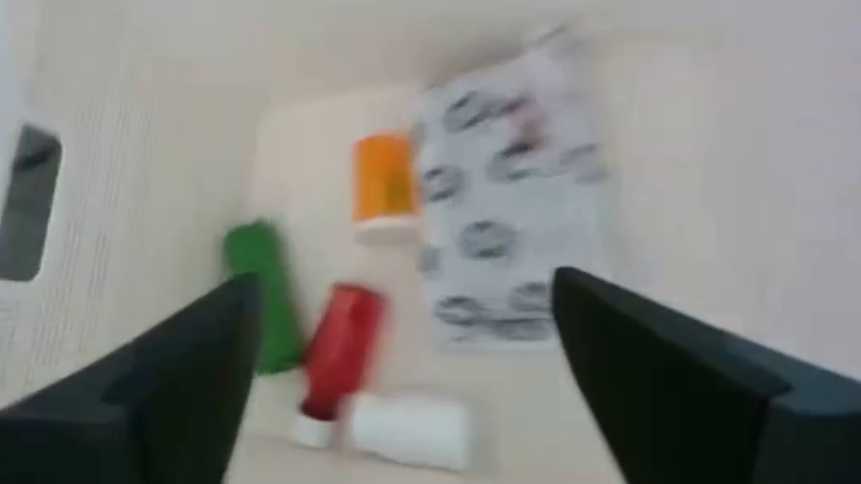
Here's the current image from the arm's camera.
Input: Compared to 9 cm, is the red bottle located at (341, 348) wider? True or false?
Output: false
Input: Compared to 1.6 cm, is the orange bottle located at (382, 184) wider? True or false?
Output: true
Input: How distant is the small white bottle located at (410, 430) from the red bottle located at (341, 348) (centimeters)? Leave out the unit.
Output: 6.2
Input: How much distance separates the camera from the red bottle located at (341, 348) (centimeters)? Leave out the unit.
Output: 33.0
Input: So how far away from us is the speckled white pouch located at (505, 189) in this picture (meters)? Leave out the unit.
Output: 0.295
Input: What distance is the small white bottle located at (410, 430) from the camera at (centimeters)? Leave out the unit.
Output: 31.2
